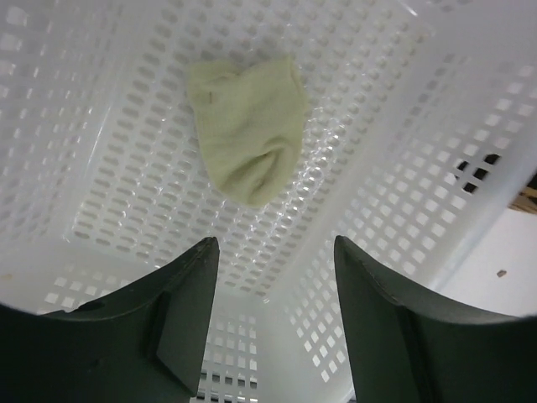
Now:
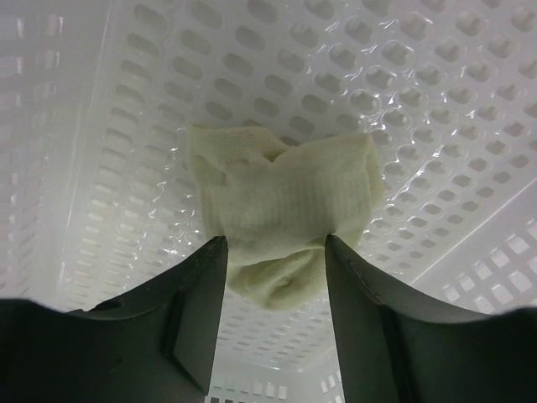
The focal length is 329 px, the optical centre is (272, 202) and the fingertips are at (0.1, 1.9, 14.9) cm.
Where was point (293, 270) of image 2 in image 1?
[264, 172]
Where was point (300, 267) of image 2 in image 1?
[268, 168]
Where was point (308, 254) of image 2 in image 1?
[271, 156]
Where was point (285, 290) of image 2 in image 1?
[261, 188]
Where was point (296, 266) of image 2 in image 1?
[265, 167]
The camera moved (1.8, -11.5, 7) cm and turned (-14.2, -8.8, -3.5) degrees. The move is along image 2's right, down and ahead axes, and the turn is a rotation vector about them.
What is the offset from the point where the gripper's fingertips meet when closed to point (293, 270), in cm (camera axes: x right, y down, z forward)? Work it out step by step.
Same point in image 1: (264, 172)
Lens distortion: small
Corrected for the turn = (264, 172) rotated by (14.2, 8.8, 3.5) degrees = (321, 86)
Shift in y = 86 - 270 = -184 px
Pixels from centre = 86 - 202 = -116 px
Depth = (focal length · move down - pixels from centre · move ahead) / shift = (329 · (-11.5) - (-116) · 7) / (-184) = (-3783.5 - (-812)) / (-184) = -2971.5 / (-184) = 16.1 cm
Right of the camera = (x - centre x) · depth / focal length = (293 - 272) · 16.1 / 329 = 1.0 cm
Down from the camera = (y - centre y) · depth / focal length = (270 - 202) · 16.1 / 329 = 3.3 cm
From the fingertips = (right, down, depth) - fingertips = (1.0, 3.3, 16.1) - (0.1, 1.9, 14.9) = (0.9, 1.4, 1.2) cm
Would closing now pinch that exact spot? no
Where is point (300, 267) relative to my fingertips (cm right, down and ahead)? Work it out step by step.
Same point in image 1: (268, 168)
Lens distortion: small
Corrected for the turn = (268, 168) rotated by (14.2, 8.8, 3.5) degrees = (325, 82)
Shift in y = 82 - 267 = -185 px
Pixels from centre = 82 - 202 = -120 px
Depth = (focal length · move down - pixels from centre · move ahead) / shift = (329 · (-11.5) - (-120) · 7) / (-185) = (-3783.5 - (-840)) / (-185) = -2943.5 / (-185) = 15.9 cm
Right of the camera = (x - centre x) · depth / focal length = (300 - 272) · 15.9 / 329 = 1.4 cm
Down from the camera = (y - centre y) · depth / focal length = (267 - 202) · 15.9 / 329 = 3.1 cm
From the fingertips = (right, down, depth) - fingertips = (1.4, 3.1, 15.9) - (0.1, 1.9, 14.9) = (1.3, 1.2, 1.0) cm
Would closing now pinch that exact spot? maybe
